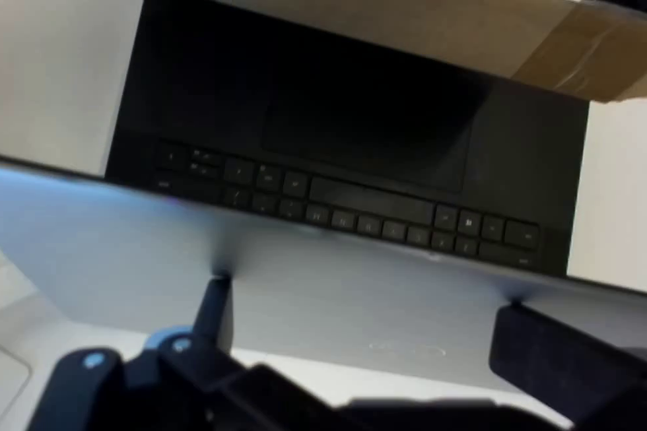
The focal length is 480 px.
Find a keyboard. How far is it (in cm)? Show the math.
Location: (212, 177)
Edge pixels: (155, 164), (538, 248)
Size in pixels = √((538 − 155)² + (248 − 164)²) = 392 px
Physical size ≈ 28.8 cm
Distance = focal length × physical size / size in pixels = 480 × 28.8 / 392 = 35.3 cm
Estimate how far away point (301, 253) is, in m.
0.127
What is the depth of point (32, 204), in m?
0.120
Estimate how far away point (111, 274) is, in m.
0.172
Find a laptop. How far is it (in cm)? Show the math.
Location: (292, 124)
Edge pixels: (125, 83), (577, 185)
Size in pixels = √((577 − 125)² + (185 − 83)²) = 463 px
Physical size ≈ 34.2 cm
Distance = focal length × physical size / size in pixels = 480 × 34.2 / 463 = 35.5 cm
